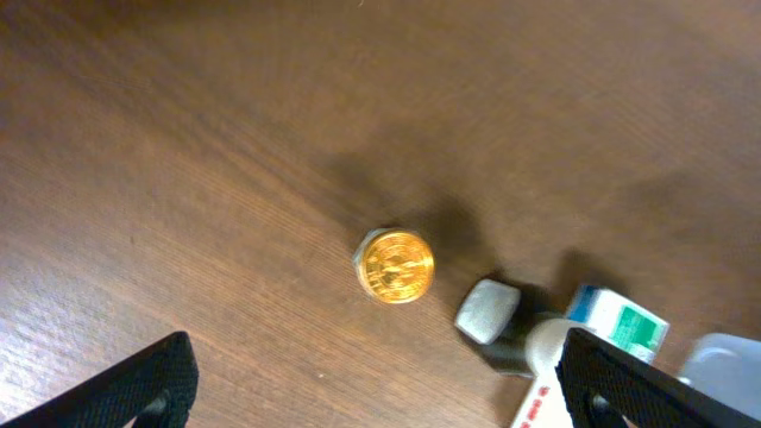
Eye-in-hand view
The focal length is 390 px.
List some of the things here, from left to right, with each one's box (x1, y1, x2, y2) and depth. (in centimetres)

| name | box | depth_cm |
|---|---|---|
| gold round bottle cap | [354, 229, 434, 303] | 20.9 |
| black and silver object | [454, 279, 580, 378] | 19.6 |
| green and white box | [566, 285, 669, 364] | 24.7 |
| clear plastic container | [679, 333, 761, 421] | 25.6 |

